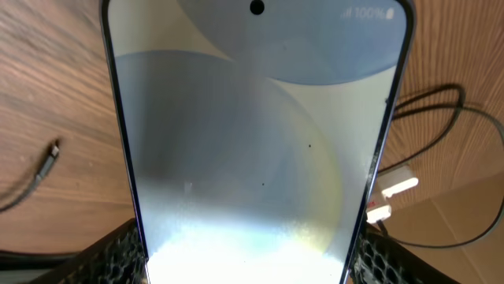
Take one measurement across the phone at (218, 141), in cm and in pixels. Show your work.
Physical span ≈ 7.6 cm
Edges: (122, 141), (383, 141)
Apparent span = 383 − 122 = 261 px
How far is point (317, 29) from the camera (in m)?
0.06
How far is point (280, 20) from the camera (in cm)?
6.2
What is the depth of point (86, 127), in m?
0.18
